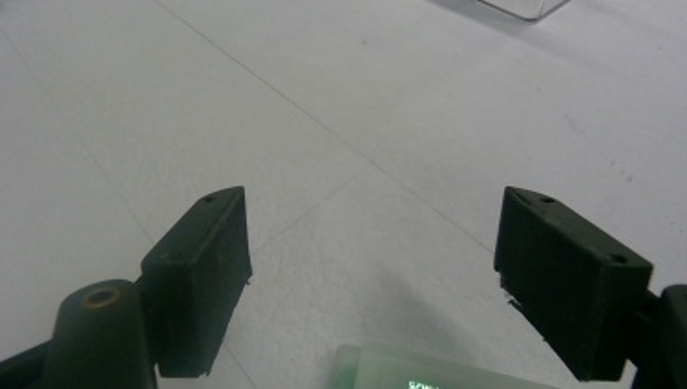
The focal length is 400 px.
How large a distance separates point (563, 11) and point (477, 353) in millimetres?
223

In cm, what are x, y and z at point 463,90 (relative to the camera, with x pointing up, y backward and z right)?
(5.4, -20.5, 6.1)

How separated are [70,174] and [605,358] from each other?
208mm

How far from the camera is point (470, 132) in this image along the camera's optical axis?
187 millimetres

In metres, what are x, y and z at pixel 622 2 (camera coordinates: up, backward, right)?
(0.121, -0.250, 0.175)

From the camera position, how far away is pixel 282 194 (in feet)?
0.554

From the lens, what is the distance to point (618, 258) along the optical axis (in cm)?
6.8

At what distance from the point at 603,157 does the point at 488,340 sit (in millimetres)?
103

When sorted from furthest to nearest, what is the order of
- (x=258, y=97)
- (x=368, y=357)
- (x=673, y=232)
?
(x=258, y=97)
(x=673, y=232)
(x=368, y=357)

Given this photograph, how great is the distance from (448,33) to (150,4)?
20.4cm

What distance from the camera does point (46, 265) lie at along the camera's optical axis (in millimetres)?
152

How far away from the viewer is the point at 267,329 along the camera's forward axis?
13.5 centimetres

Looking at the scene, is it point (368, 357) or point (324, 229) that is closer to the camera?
point (368, 357)

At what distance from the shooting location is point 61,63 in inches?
9.20

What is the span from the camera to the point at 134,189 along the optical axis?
0.174 meters

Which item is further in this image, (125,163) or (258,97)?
(258,97)

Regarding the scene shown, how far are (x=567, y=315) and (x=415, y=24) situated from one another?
211 mm

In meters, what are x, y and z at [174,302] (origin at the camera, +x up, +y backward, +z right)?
(-0.018, -0.067, -0.029)

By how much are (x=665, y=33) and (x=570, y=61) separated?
2.57 inches

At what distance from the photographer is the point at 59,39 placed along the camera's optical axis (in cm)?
24.9

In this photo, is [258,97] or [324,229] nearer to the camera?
[324,229]

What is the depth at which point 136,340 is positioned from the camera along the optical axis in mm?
55

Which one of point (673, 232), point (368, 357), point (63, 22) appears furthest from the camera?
point (63, 22)
